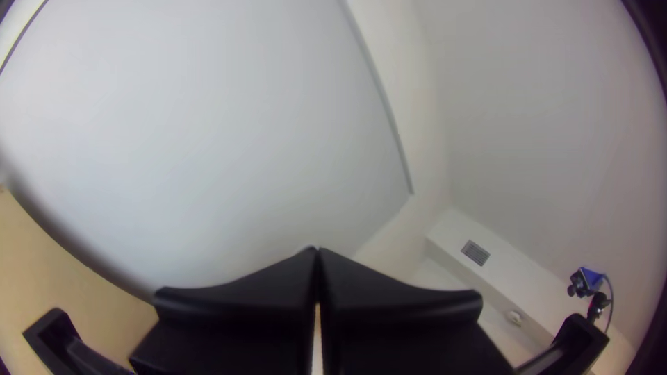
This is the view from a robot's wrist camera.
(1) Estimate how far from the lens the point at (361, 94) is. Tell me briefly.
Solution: Around 916 millimetres.
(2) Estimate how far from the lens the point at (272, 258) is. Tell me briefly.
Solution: Around 1031 millimetres.
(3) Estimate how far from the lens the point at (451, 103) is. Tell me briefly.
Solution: Around 1103 millimetres.
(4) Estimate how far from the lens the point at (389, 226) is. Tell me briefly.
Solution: Around 1384 millimetres.
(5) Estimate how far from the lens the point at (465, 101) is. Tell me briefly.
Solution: Around 1017 millimetres.
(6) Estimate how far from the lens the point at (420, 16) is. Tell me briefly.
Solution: Around 840 millimetres.
